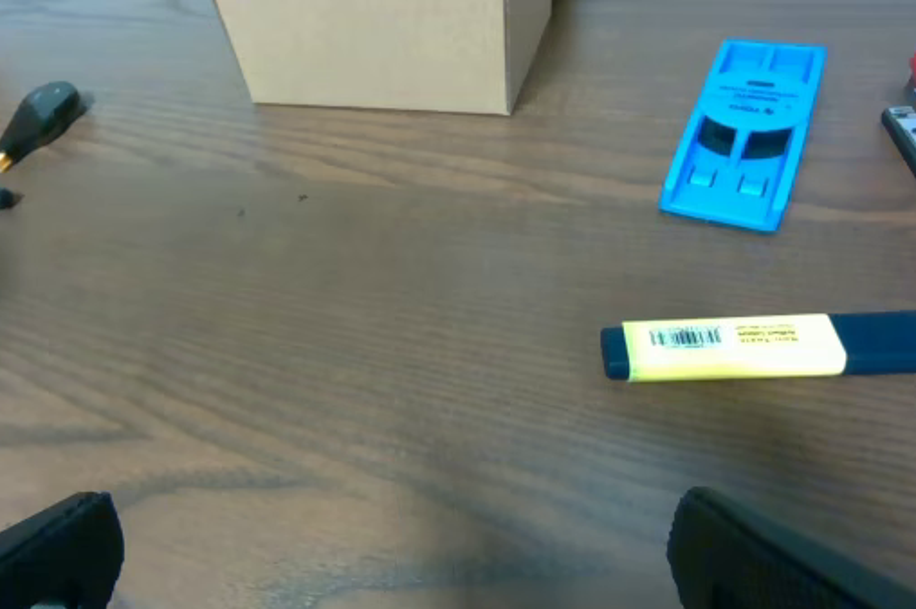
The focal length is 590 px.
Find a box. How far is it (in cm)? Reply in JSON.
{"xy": [421, 54], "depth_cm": 34.7}
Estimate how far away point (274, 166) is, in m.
0.374
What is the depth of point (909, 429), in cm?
20.6
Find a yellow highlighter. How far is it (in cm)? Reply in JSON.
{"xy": [821, 343], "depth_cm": 21.4}
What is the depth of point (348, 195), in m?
0.342
